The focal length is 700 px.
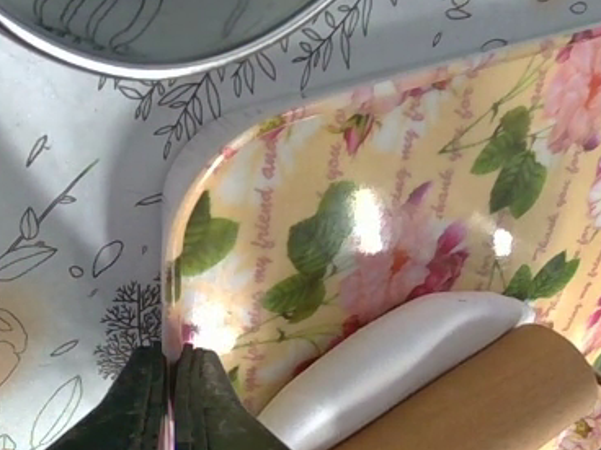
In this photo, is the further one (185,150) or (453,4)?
(453,4)

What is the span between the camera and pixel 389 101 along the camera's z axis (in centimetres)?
15.0

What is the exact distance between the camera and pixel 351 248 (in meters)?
0.167

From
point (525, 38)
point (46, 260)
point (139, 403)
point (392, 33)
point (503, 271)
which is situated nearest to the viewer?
point (139, 403)

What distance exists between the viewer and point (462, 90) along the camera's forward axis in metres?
0.162

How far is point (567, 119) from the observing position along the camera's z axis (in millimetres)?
194

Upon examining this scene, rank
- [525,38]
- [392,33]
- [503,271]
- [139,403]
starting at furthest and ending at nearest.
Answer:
[503,271], [525,38], [392,33], [139,403]

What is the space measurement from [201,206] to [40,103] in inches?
1.48

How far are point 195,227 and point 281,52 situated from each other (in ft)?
0.118

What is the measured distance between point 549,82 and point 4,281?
13.4cm

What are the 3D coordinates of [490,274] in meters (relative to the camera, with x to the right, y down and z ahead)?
(0.054, 0.015, 0.213)

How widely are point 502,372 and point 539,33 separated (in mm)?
88

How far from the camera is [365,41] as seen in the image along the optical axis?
0.143m

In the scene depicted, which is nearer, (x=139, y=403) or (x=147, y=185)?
(x=139, y=403)

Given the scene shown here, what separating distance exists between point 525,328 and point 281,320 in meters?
0.084

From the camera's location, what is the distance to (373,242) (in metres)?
0.171

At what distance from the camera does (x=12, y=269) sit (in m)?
0.120

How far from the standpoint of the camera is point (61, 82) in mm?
108

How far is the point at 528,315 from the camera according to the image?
22.3 centimetres

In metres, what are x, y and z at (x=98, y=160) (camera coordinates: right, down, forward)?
(-0.035, -0.011, 0.120)

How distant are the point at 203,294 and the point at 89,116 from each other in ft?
0.157

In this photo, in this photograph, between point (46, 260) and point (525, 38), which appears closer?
point (46, 260)

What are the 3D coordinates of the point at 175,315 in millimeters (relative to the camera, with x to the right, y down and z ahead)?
(-25, 18, 138)
